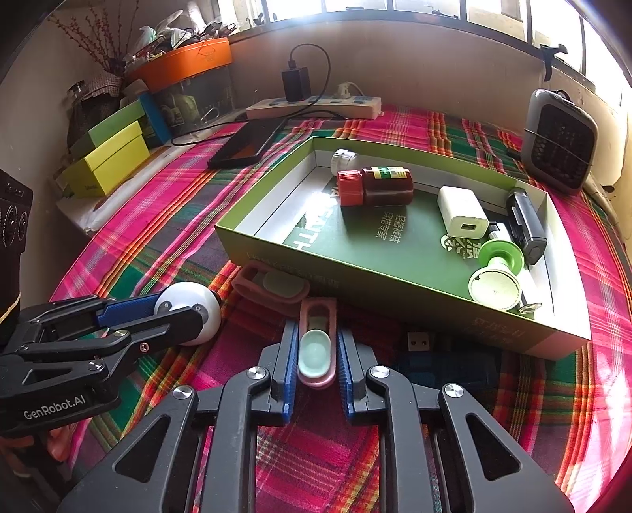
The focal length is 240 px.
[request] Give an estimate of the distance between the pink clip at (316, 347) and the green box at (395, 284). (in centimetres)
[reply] 4.6 centimetres or so.
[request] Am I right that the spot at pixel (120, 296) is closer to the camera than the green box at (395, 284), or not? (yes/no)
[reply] no
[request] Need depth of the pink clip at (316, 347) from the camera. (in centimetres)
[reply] Roughly 10.5 centimetres.
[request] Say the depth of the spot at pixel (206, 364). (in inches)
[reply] The spot at pixel (206, 364) sits about 4.9 inches away.
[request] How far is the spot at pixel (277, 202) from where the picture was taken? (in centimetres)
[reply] Around 19.6 centimetres.
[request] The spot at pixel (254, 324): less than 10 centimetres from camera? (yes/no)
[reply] no
